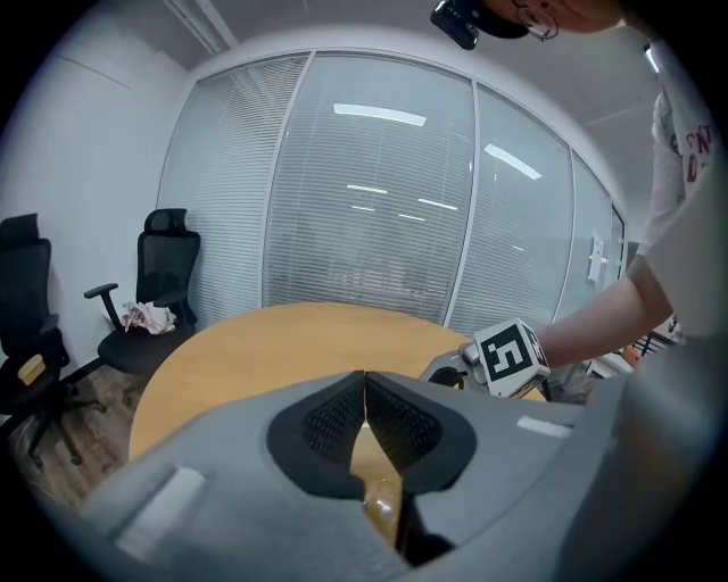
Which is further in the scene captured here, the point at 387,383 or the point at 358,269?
the point at 358,269

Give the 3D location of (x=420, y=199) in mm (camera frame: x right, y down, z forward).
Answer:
(301, -470, 835)

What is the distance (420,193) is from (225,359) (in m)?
1.04

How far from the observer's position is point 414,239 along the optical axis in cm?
88.0

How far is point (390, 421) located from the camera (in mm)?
81

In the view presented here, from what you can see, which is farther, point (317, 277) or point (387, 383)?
point (317, 277)

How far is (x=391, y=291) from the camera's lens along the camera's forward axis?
36.97 inches

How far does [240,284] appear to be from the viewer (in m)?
0.93

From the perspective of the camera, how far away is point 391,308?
0.96m

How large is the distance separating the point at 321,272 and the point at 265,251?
13.60 inches

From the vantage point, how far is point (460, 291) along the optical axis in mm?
938

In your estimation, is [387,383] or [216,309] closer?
[387,383]

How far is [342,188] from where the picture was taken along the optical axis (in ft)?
2.70

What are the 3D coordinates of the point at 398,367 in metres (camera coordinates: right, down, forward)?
(0.090, 0.209, 0.415)

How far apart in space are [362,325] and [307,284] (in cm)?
44.4

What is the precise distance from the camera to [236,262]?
0.89 m

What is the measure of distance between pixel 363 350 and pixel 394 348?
0.10 meters

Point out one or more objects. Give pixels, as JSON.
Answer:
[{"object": "lid", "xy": [382, 500]}]
